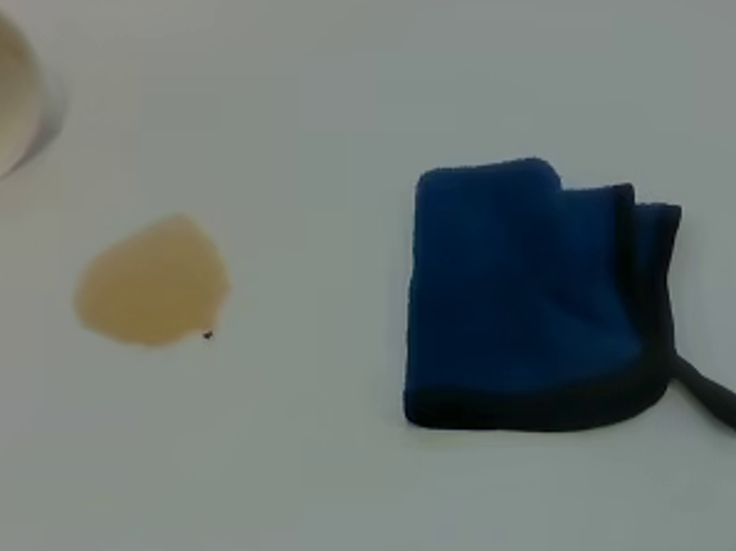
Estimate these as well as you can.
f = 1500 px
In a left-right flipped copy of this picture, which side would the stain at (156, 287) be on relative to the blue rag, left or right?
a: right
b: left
a: right
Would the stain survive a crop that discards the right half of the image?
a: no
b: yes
b: yes
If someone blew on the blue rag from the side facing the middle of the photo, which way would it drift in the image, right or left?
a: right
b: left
a: right
